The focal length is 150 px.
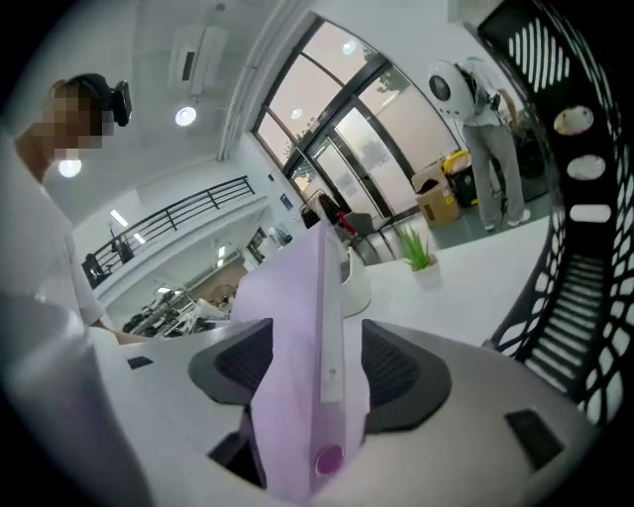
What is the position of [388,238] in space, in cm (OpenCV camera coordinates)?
(134.4, -16.2, 263.0)

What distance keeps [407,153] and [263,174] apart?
382.4 cm

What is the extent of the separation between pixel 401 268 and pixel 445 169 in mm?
2340

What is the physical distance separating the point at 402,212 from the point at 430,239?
1296mm

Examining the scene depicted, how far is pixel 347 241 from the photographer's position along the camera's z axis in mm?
2312

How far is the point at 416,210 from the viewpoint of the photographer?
8.546 ft

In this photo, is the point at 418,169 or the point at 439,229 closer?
the point at 439,229

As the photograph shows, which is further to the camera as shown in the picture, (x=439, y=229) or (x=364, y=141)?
(x=364, y=141)

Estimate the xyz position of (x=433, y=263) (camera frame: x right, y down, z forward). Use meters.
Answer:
(0.207, 0.030, 0.225)

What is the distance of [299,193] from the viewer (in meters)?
4.158

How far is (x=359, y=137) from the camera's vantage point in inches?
97.68

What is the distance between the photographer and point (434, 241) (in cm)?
161.4

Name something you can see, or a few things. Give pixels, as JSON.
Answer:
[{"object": "folder", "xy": [286, 416]}]

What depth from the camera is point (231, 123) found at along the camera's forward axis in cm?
326.0

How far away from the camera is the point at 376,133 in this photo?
7.400 feet

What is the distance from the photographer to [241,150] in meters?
4.087

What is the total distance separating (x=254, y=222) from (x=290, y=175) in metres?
2.665

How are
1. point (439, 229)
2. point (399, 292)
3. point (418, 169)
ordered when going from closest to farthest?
point (399, 292), point (439, 229), point (418, 169)
